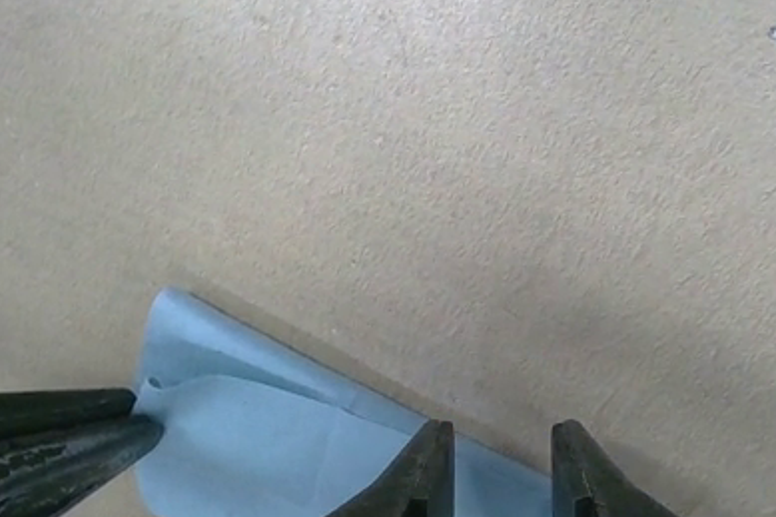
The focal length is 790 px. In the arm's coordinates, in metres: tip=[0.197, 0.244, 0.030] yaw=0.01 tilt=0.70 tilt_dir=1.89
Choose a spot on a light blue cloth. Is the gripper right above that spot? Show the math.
Light blue cloth: at (276, 438)
Going straight down, the gripper lands at: (526, 407)
Gap right in the image ~ -0.057 m
Gap up in the image ~ -0.010 m
Image right, in the arm's axes = (cos(yaw), sin(yaw)) = (cos(0.01), sin(0.01)) = (1.000, 0.010)
Image up, in the arm's axes = (-sin(yaw), cos(yaw)) = (-0.010, 1.000)
Move = gap right * image right + gap up * image up = -0.057 * (1.000, 0.010) + (-0.010) * (-0.010, 1.000) = (-0.057, -0.011) m
Goal = tip + move = (0.197, 0.244) + (-0.057, -0.011) = (0.140, 0.233) m
Distance to move = sqrt((-0.057)**2 + (-0.011)**2) = 0.058 m
Lined up (within 0.02 m)? 0.058 >= 0.02, so no
